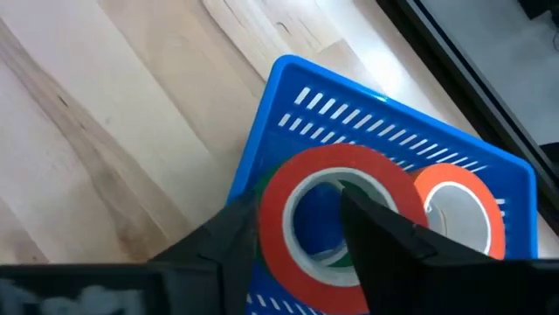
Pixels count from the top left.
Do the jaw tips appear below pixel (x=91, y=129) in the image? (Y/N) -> Y.
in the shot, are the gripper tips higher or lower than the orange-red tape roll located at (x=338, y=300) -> In the shot, the gripper tips appear higher than the orange-red tape roll located at (x=338, y=300).
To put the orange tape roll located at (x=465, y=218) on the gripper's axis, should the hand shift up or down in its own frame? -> Move the gripper down.
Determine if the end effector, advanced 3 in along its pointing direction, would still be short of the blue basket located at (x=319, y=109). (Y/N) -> N.
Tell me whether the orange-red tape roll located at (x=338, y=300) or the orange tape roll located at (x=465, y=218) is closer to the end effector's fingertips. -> The nearer one: the orange-red tape roll.
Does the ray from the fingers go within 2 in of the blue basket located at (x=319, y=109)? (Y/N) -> Y.
